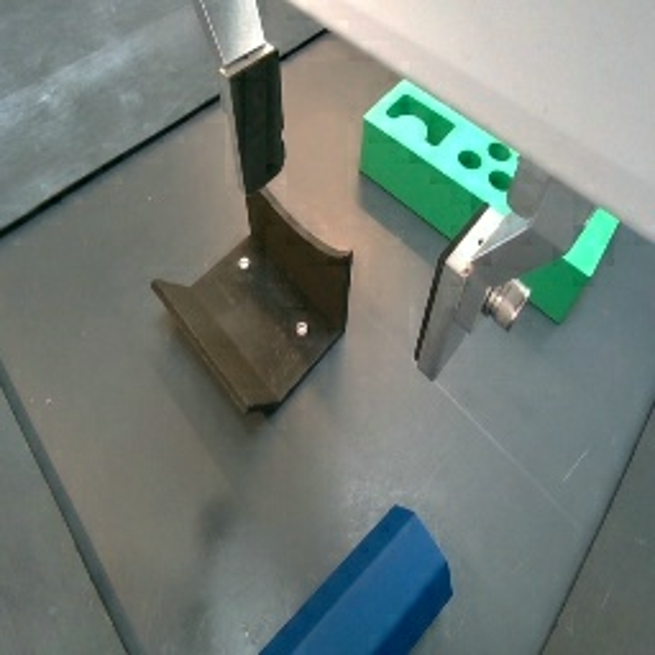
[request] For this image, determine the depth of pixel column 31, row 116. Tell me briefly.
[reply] Around 15.5 in.
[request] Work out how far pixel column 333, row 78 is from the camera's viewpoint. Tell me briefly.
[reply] Around 20.3 in.
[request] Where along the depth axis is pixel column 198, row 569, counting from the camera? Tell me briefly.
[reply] Depth: 10.3 in.
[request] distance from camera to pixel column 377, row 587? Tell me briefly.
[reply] Approximately 8.6 in.
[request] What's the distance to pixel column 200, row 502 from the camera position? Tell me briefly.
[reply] Looks like 11.0 in.
